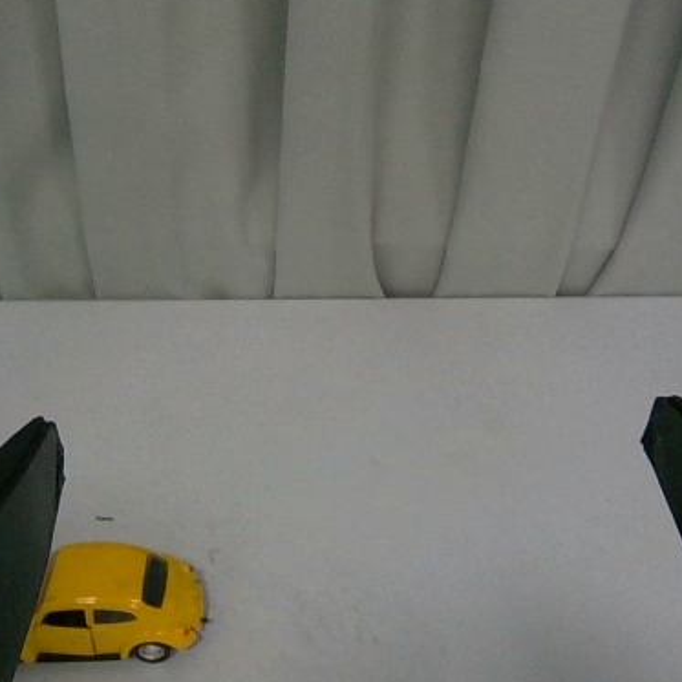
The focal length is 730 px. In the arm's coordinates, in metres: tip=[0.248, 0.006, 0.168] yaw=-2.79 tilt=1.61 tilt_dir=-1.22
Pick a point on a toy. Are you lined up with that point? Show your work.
Toy: at (114, 598)
Going straight down, the gripper lands: below the image
Offset right in the image ≈ -0.079 m
Offset up in the image ≈ 0.139 m
Image right, in the arm's axes = (cos(yaw), sin(yaw)) = (cos(-2.79), sin(-2.79)) = (-0.939, -0.344)
Image up, in the arm's axes = (-sin(yaw), cos(yaw)) = (0.344, -0.939)
Move = offset right · image right + offset up · image up = -0.079 · (-0.939, -0.344) + 0.139 · (0.344, -0.939) = (0.122, -0.103) m
Target = tip + move = (0.248, 0.006) + (0.122, -0.103) = (0.370, -0.097) m
Length of the move = √(0.122² + (-0.103)²) = 0.160 m
Lined up (within 0.02 m)? 0.160 ≥ 0.02, so no
